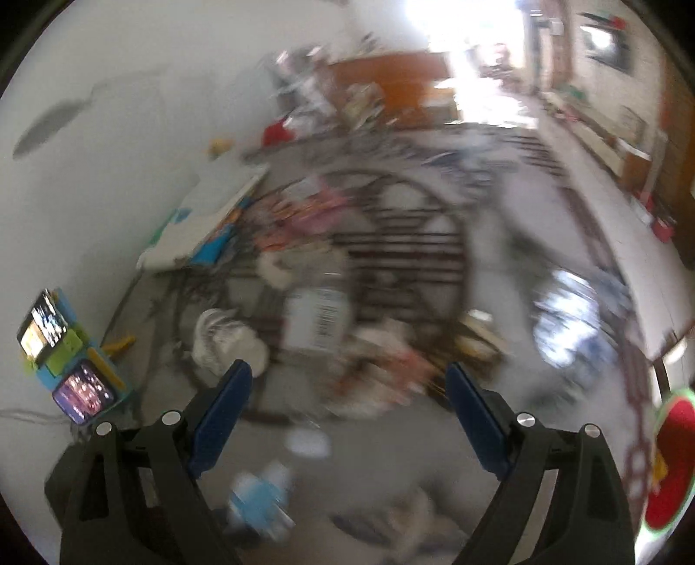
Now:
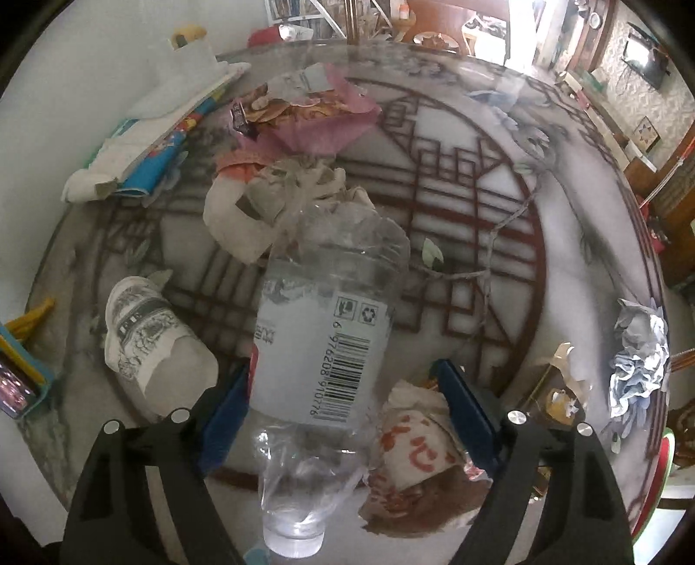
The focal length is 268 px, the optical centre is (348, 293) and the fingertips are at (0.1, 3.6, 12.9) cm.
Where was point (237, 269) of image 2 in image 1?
[278, 300]
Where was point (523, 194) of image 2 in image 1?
[456, 228]
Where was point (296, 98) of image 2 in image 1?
[301, 201]
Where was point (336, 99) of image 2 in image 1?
[323, 199]
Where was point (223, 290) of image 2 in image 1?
[270, 313]
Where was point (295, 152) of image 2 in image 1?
[303, 234]
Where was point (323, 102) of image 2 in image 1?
[316, 203]
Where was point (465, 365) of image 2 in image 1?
[409, 336]
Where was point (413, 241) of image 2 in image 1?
[374, 273]
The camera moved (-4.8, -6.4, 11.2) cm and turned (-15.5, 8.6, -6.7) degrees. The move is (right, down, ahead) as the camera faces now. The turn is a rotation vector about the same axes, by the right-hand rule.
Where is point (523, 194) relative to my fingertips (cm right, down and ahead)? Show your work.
Same point in image 1: (456, 228)
Lens distortion: too large to triangulate
Depth ≈ 18.2 cm
Right of the camera ≈ 15.0 cm
Down from the camera ≈ -8.5 cm
From the fingertips = (right, down, depth) − fingertips = (15.0, -8.5, 18.2) − (0.1, 3.6, 12.9) = (14.9, -12.1, 5.3) cm
Between the fingers? no
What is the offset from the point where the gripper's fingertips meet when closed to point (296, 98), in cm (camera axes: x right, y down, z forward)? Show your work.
Same point in image 1: (301, 201)
Lens distortion: too large to triangulate
Depth ≈ 14.2 cm
Right of the camera ≈ -3.4 cm
Down from the camera ≈ -13.1 cm
From the fingertips = (right, down, depth) − fingertips = (-3.4, -13.1, 14.2) − (0.1, 3.6, 12.9) = (-3.5, -16.7, 1.3) cm
Between the fingers? no
